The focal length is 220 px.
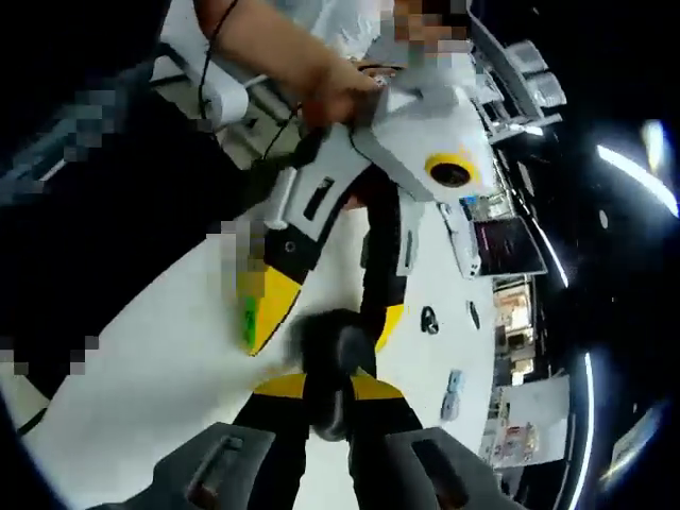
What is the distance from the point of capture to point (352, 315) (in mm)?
148

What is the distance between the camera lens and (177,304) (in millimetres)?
93

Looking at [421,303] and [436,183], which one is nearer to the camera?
[436,183]

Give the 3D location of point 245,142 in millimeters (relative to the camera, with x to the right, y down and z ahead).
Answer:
(-455, -670, 992)

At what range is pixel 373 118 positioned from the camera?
0.311 ft

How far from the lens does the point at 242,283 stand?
4.81 inches

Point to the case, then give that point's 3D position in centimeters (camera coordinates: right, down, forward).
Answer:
(332,356), at (0.0, 4.9, 12.0)

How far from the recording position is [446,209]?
504 mm

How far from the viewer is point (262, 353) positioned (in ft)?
0.393

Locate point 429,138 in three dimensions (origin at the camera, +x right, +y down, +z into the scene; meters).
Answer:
(0.045, -0.060, 0.083)

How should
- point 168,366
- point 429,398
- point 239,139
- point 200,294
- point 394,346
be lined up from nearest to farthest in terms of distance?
1. point 168,366
2. point 200,294
3. point 394,346
4. point 429,398
5. point 239,139

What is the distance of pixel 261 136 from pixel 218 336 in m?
1.300

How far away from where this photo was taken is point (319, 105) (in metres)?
0.120

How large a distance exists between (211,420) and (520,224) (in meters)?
0.953

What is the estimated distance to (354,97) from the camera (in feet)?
0.366

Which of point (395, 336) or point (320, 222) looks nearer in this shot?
point (320, 222)

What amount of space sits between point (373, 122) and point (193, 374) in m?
0.154
